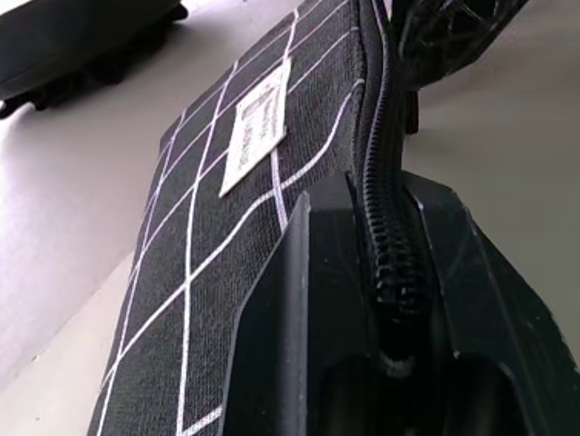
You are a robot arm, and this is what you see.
For this image, determine the depth of the spot at (571, 23). Report lengths in centimetres.
21.7
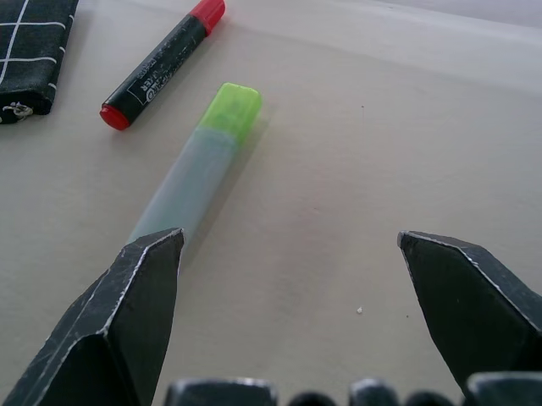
For this image, determine the depth of the spot at (128, 141). Report lengths in centimetres.
19.0
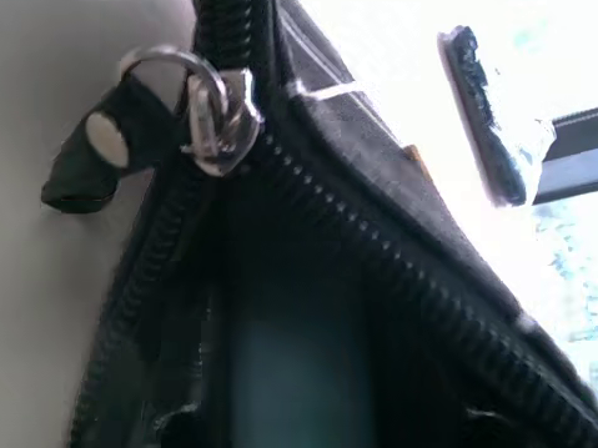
For this image, determine the depth of the spot at (587, 419). Report lengths in centimetres.
6.6
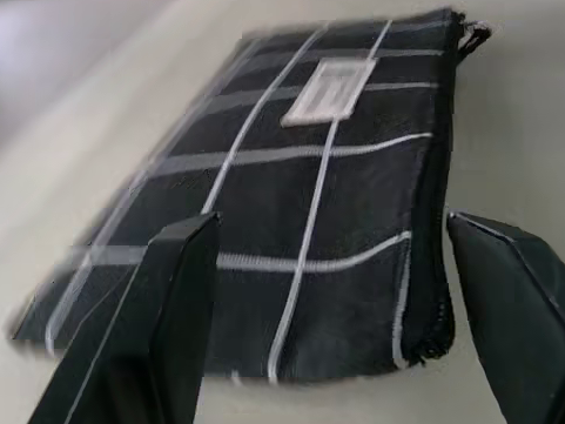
For this image, determine the depth of the spot at (229, 388). Report lengths in centimetres.
12.4
